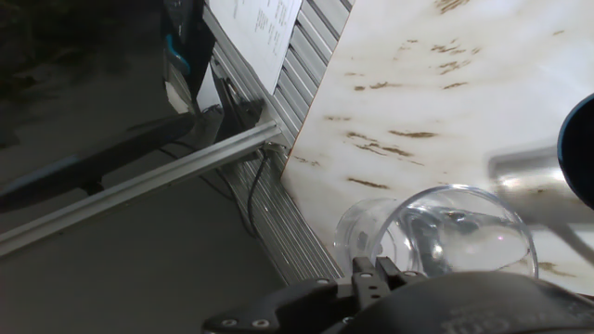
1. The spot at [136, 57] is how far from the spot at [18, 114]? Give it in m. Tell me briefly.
Estimated: 0.417 m.
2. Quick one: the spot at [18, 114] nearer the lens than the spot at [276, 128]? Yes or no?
No
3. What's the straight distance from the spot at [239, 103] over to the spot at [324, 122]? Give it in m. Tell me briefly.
About 0.274 m.
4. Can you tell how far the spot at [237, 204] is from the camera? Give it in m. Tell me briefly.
Around 1.064 m.
